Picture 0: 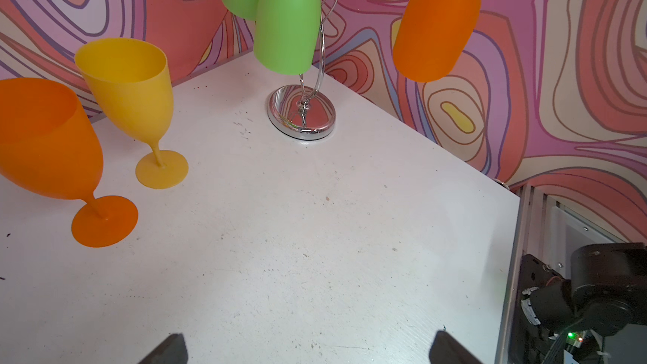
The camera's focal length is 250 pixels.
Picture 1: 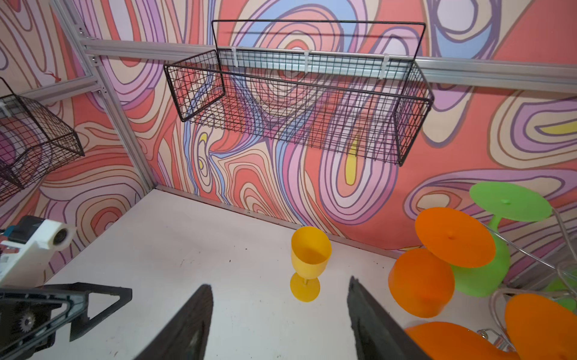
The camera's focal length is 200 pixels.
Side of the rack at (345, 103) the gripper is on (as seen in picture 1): left
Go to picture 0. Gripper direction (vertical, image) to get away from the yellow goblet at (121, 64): down.
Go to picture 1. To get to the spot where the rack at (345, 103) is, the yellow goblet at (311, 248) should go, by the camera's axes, 7.2 centimeters right, 29.8 centimeters up and 1.3 centimeters back.
